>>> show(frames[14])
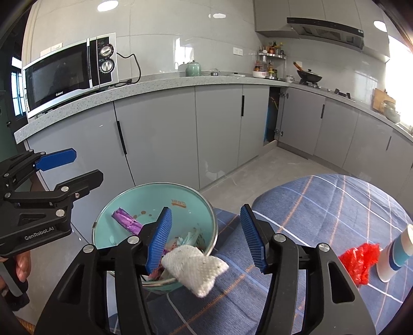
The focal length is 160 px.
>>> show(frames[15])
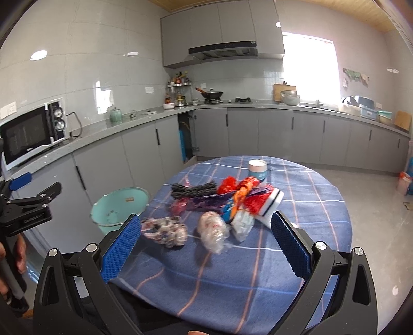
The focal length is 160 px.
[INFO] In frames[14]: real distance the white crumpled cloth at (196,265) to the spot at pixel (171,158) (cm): 70.6
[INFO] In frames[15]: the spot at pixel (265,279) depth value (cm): 20.2
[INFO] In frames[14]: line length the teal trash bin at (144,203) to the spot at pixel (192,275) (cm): 24.9
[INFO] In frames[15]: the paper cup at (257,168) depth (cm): 44.1
